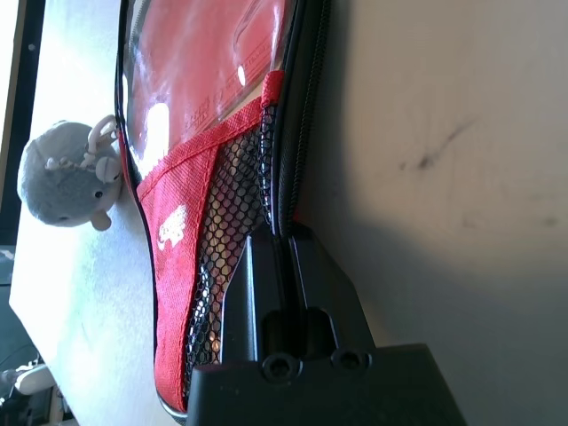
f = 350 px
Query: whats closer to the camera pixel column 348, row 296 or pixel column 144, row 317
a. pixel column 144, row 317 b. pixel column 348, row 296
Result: b
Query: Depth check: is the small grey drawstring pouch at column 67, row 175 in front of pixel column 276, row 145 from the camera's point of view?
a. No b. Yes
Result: a
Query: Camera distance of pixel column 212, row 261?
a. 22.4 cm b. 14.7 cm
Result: b
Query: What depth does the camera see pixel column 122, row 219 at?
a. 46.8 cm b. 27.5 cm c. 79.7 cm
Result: b
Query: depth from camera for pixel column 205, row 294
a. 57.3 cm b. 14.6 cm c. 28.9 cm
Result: b
